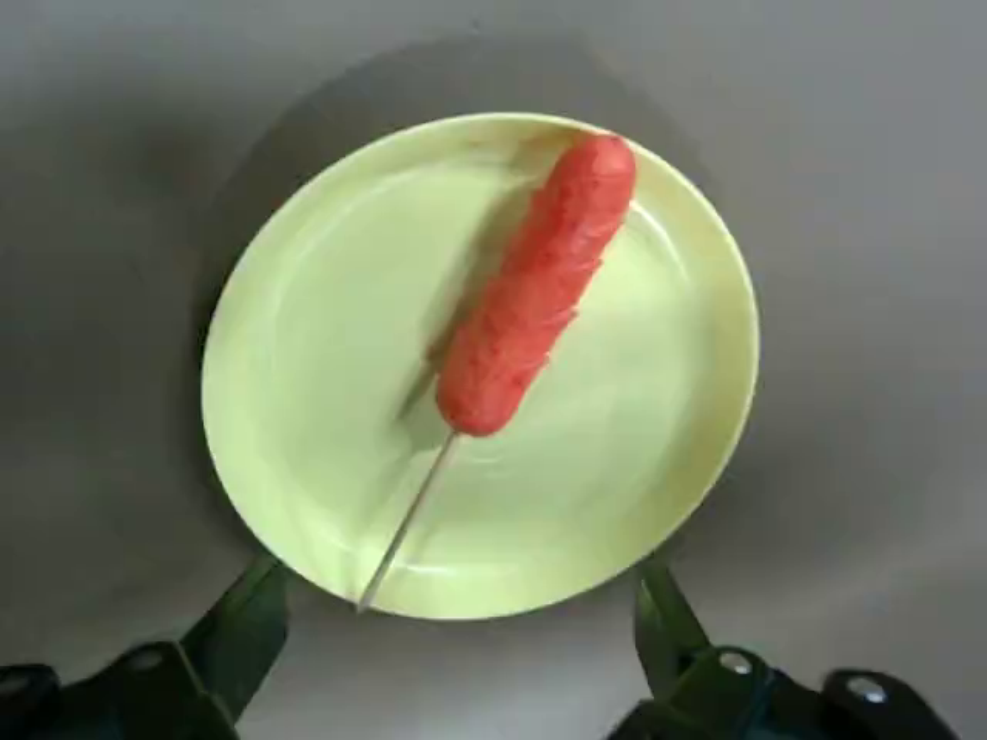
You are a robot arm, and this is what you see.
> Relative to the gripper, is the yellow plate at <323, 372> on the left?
yes
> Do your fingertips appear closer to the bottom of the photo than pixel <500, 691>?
no
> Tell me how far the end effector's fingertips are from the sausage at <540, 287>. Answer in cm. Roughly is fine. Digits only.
8
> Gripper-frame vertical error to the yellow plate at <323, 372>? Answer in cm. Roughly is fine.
5 up
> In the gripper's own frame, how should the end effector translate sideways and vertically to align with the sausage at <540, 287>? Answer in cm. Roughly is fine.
2 right, 7 up
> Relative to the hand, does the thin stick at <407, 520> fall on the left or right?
left
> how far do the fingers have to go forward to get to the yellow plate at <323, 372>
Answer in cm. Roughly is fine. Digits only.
4
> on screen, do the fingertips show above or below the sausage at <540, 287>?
below
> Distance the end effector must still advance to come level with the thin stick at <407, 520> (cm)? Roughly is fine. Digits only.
6
